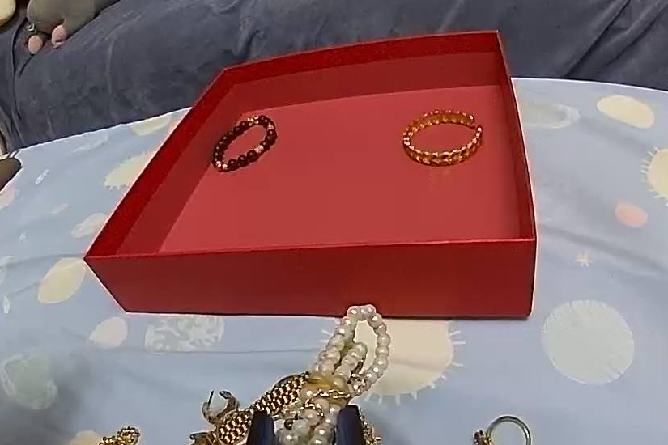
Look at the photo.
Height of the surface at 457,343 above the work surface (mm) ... 0
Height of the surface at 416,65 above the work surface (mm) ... 25
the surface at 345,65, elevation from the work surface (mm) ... 31
